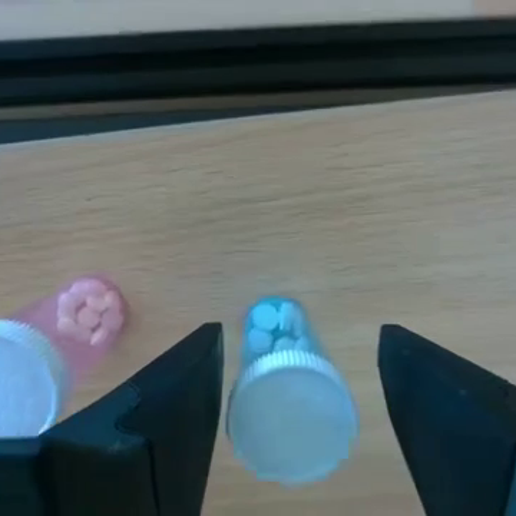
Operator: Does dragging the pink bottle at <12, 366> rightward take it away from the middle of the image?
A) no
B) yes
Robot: A
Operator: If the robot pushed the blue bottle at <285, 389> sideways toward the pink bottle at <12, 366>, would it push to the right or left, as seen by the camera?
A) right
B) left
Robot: B
